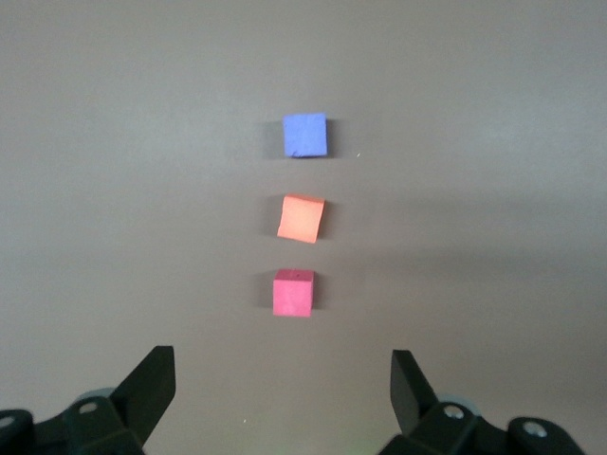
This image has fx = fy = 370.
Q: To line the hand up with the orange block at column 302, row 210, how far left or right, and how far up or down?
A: Right: 0.3 cm, then up: 5.9 cm
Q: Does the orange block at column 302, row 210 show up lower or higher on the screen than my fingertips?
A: Higher
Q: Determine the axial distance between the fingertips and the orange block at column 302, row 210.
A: About 39.8 cm
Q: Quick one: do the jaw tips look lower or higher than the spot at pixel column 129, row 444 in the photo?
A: Higher
